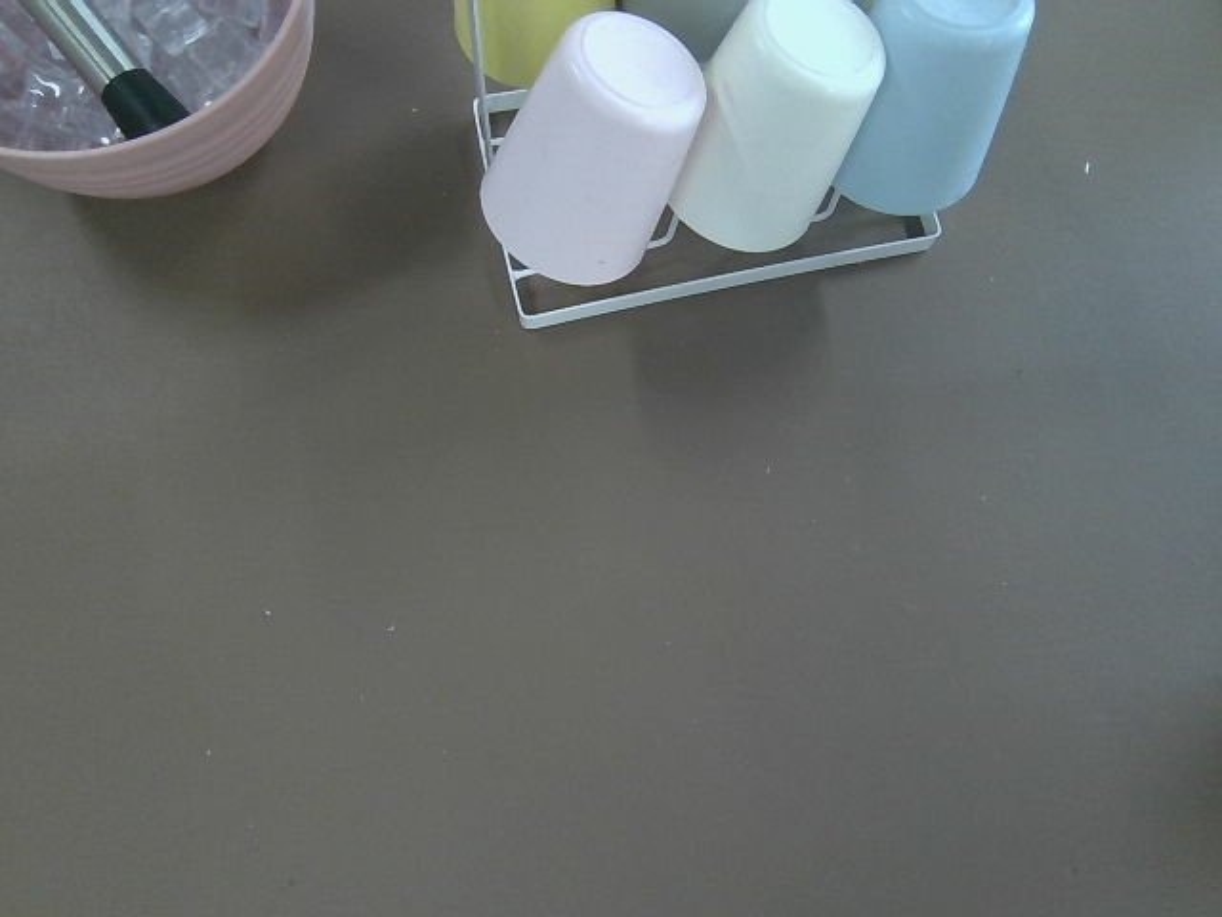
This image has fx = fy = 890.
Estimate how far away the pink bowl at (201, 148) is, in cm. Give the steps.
Actual size ~ 12.8 cm
Edges: (59, 188), (308, 57)
Size in pixels = sqrt((308 - 59)**2 + (188 - 57)**2) = 281 px
Distance from the camera = focal length * actual size / size in pixels = 890 * 12.8 / 281 = 40.5 cm
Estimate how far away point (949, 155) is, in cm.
36.4
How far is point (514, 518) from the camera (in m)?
0.434
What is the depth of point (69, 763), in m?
0.396
